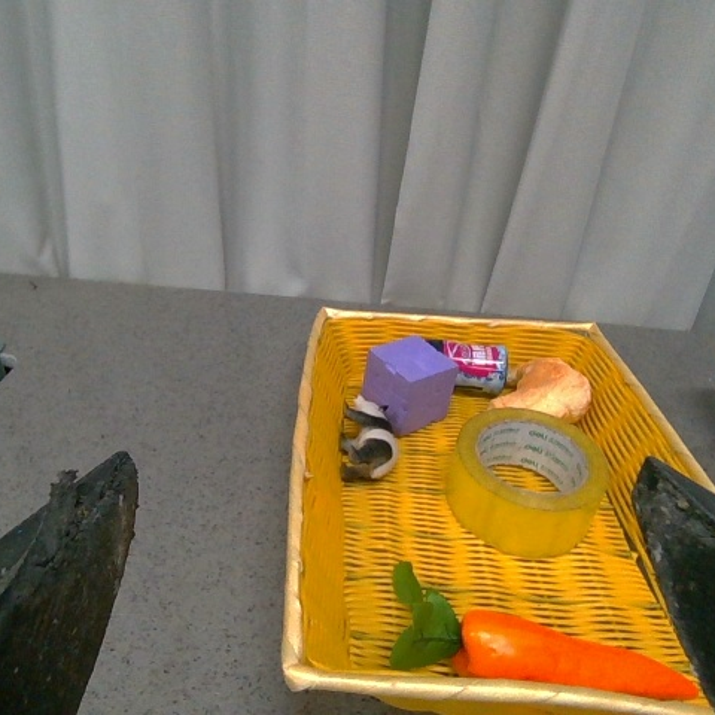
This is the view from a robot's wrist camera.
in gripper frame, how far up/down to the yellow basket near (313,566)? 8.2 inches down
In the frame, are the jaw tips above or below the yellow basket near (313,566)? above
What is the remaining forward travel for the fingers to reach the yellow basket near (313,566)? 6.4 inches
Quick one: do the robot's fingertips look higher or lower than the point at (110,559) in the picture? higher
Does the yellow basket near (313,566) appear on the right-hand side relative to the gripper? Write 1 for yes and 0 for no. 0
